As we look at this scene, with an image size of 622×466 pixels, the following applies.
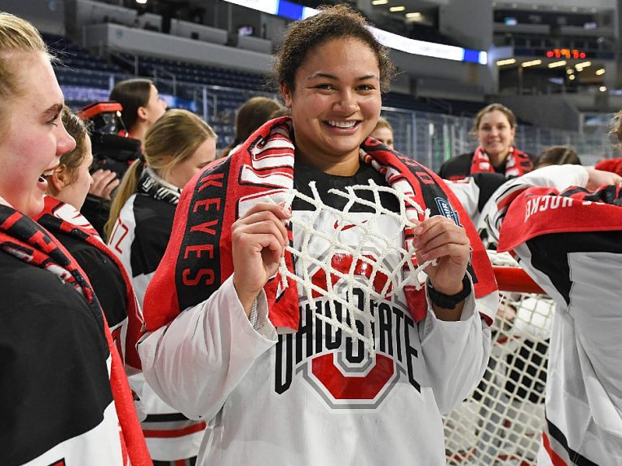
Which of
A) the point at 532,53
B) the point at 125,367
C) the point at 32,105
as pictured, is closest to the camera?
the point at 32,105

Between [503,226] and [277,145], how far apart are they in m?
0.63

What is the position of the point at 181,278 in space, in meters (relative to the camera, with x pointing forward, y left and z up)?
(1.23, 0.22, -0.08)

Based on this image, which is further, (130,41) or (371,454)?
(130,41)

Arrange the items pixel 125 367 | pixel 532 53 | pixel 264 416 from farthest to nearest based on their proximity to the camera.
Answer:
1. pixel 532 53
2. pixel 125 367
3. pixel 264 416

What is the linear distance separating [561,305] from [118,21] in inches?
521

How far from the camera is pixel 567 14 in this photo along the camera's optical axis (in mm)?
22049

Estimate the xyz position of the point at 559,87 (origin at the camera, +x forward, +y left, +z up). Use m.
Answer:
(21.97, -7.59, 4.44)

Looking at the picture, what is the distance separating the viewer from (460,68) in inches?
825

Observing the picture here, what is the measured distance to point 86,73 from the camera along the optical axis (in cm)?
1047

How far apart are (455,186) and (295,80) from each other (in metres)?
1.03

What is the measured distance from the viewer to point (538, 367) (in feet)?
6.72

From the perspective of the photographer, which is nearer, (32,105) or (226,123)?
(32,105)

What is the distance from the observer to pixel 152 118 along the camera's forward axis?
331 cm

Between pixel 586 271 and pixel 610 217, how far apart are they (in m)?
0.13

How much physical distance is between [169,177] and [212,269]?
1.20 metres

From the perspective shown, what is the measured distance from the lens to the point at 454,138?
30.9 feet

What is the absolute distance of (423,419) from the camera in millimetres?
1259

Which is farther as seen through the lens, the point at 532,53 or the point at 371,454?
the point at 532,53

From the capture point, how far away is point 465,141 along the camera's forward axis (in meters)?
9.95

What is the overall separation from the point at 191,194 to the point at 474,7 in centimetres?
2137

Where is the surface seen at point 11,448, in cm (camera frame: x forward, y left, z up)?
(75, 31, -23)

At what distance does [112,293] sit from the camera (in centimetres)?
154
